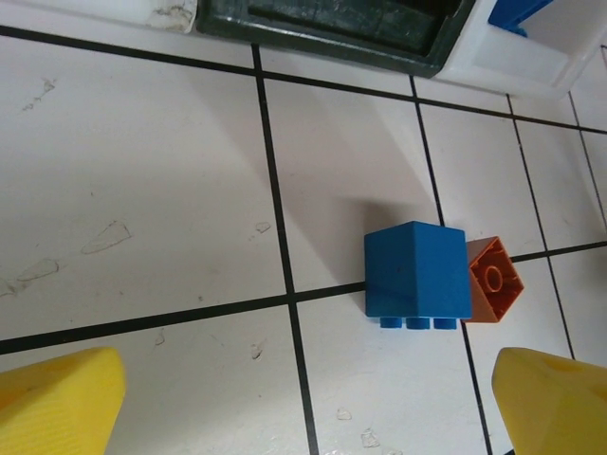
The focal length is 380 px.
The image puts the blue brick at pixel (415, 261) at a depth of 6 in.
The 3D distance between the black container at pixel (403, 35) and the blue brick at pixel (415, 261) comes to 4 in.
